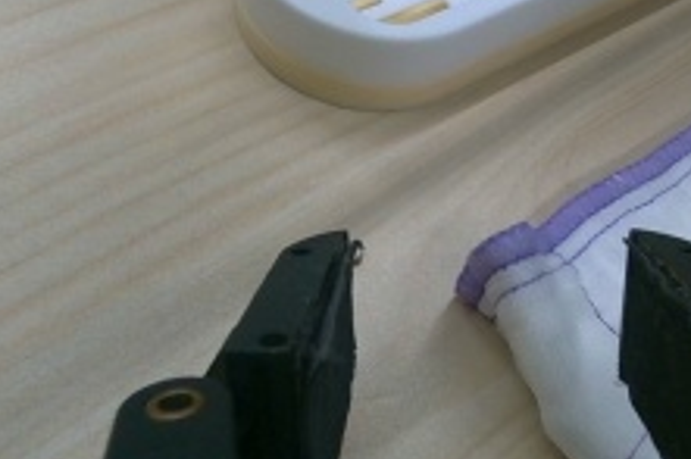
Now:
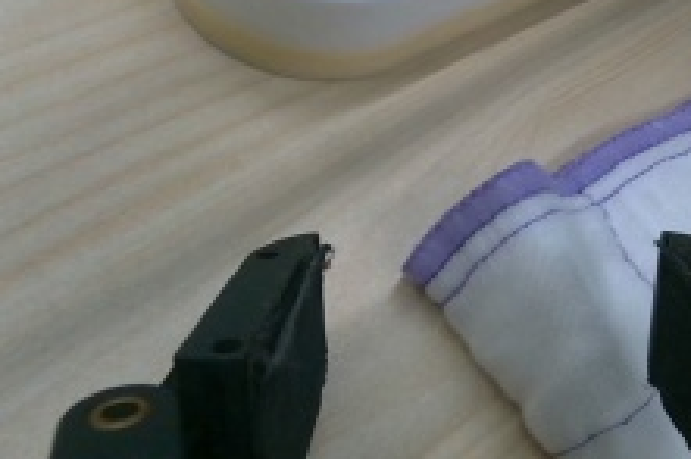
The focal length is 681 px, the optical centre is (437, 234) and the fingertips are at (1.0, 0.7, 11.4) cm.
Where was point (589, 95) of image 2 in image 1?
[619, 119]
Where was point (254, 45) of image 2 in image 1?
[319, 81]
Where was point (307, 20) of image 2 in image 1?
[366, 58]
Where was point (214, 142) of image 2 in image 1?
[287, 168]
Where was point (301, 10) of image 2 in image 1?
[361, 50]
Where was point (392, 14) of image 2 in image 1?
[440, 52]
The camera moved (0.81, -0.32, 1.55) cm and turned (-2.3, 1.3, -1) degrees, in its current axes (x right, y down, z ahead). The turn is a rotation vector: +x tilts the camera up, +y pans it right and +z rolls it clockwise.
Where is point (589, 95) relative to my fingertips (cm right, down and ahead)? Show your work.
Same point in image 1: (619, 119)
Lens distortion: small
Corrected for the turn = (619, 119) rotated by (2.3, -1.3, 1) degrees = (606, 95)
Shift in x = 606 - 589 = 17 px
Pixels from centre = 606 - 437 = 169 px
Depth = (focal length · move right - pixels from centre · move ahead) / shift = (681 · 0.81 - 169 · 1.55) / 17 = (551.61 - 261.95) / 17 = 289.66 / 17 = 17.0 cm
Right of the camera = (x - centre x) · depth / focal length = (589 - 437) · 17.0 / 681 = 3.8 cm
Down from the camera = (y - centre y) · depth / focal length = (95 - 234) · 17.0 / 681 = -3.5 cm
Offset = (right, down, depth) - fingertips = (3.8, -3.5, 17.0) - (1.0, 0.7, 11.4) = (2.8, -4.2, 5.6) cm
Would closing now pinch that exact spot? no
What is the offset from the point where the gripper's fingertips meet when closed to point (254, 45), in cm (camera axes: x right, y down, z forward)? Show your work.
Same point in image 1: (319, 81)
Lens distortion: small
Corrected for the turn = (319, 81) rotated by (2.3, -1.3, 1) degrees = (305, 49)
Shift in x = 305 - 254 = 51 px
Pixels from centre = 305 - 437 = -132 px
Depth = (focal length · move right - pixels from centre · move ahead) / shift = (681 · 0.81 - (-132) · 1.55) / 51 = (551.61 - (-204.6)) / 51 = 756.21 / 51 = 14.8 cm
Right of the camera = (x - centre x) · depth / focal length = (254 - 437) · 14.8 / 681 = -4.0 cm
Down from the camera = (y - centre y) · depth / focal length = (45 - 234) · 14.8 / 681 = -4.1 cm
Offset = (right, down, depth) - fingertips = (-4.0, -4.1, 14.8) - (1.0, 0.7, 11.4) = (-5.0, -4.8, 3.4) cm
Would closing now pinch that exact spot? no
